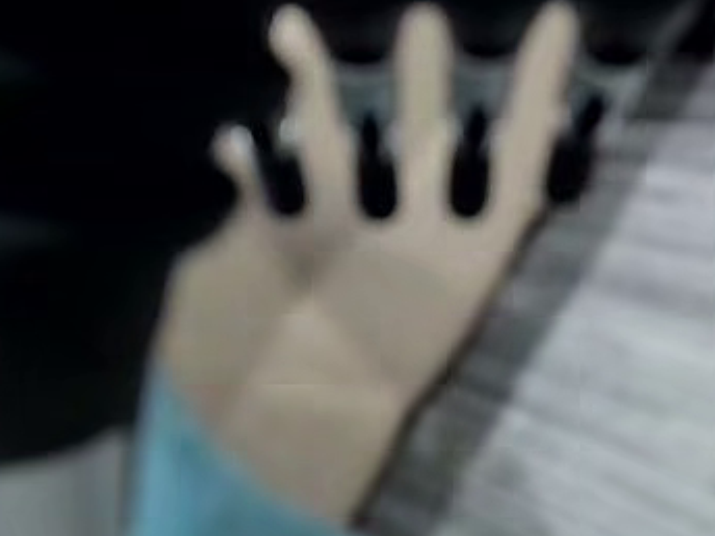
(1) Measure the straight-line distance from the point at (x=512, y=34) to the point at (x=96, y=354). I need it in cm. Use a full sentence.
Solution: The direct distance between the point at (x=512, y=34) and the point at (x=96, y=354) works out to 6.8 centimetres.
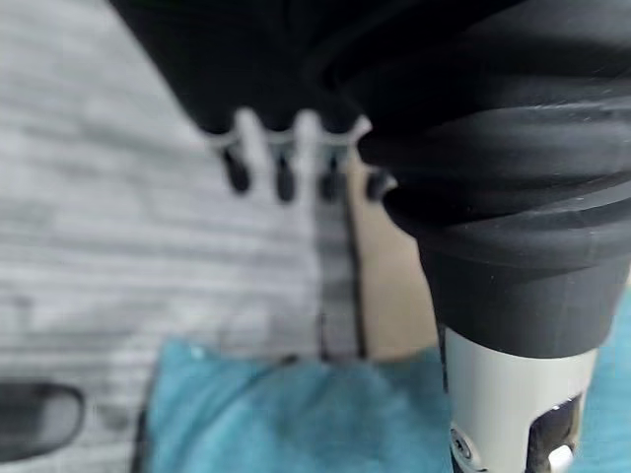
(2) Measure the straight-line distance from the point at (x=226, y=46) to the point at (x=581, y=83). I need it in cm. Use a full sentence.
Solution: The direct distance between the point at (x=226, y=46) and the point at (x=581, y=83) works out to 8.5 centimetres.
